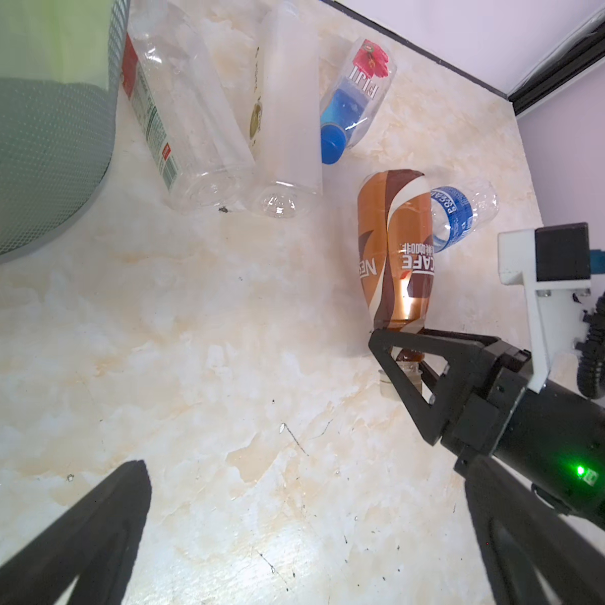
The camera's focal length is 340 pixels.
Identify which of the red flower at (371, 61) and the blue-labelled bottle at (457, 210) is farther from the gripper's fingertips.
=> The red flower
Relative to the photo, should the brown coffee bottle at (391, 245) be pushed down or up so it arrives at the red flower at (371, 61)?
=> Up
What horizontal direction in the frame should the brown coffee bottle at (391, 245) be shifted so that it lines up with the gripper?
=> Left
